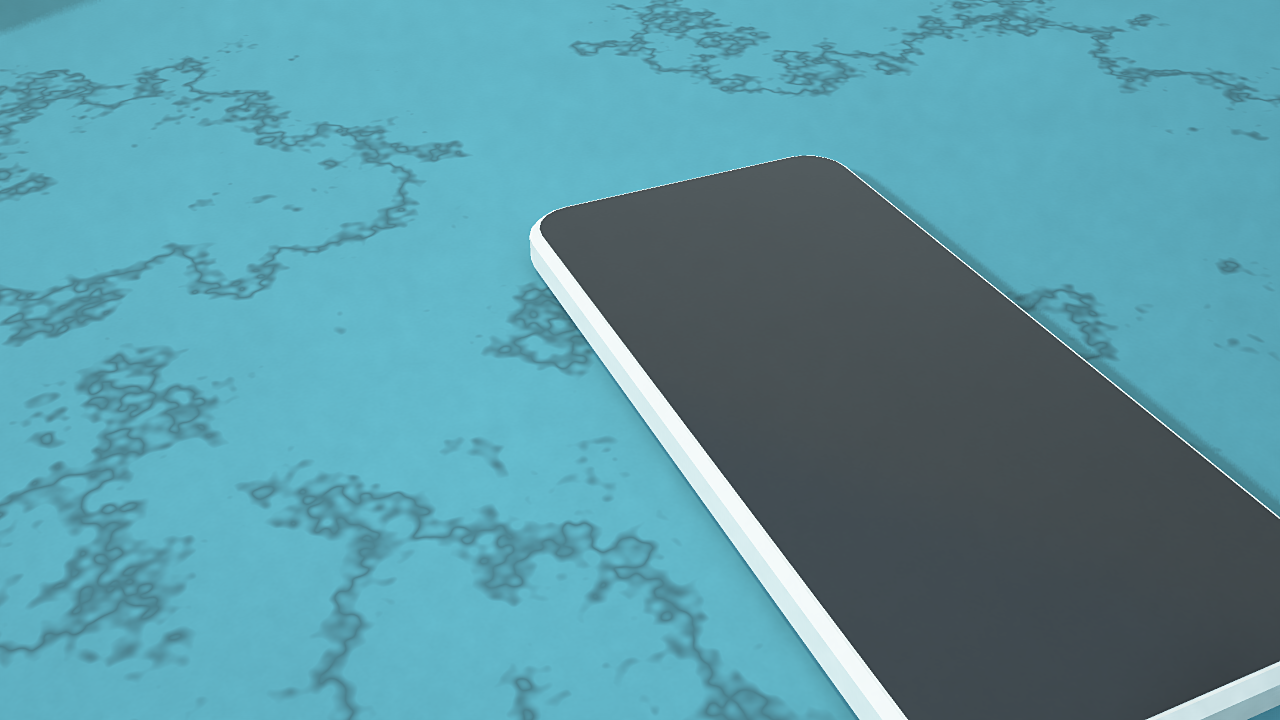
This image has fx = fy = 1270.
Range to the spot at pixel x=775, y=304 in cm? 22cm
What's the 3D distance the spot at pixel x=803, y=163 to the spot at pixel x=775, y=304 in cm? 5cm
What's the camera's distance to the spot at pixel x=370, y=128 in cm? 30cm
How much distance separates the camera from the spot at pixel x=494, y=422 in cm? 21cm
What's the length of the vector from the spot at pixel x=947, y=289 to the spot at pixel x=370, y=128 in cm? 14cm
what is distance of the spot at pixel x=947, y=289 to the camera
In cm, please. 23cm
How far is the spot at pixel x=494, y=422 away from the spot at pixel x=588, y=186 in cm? 8cm
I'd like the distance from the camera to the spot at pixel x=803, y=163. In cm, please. 27cm
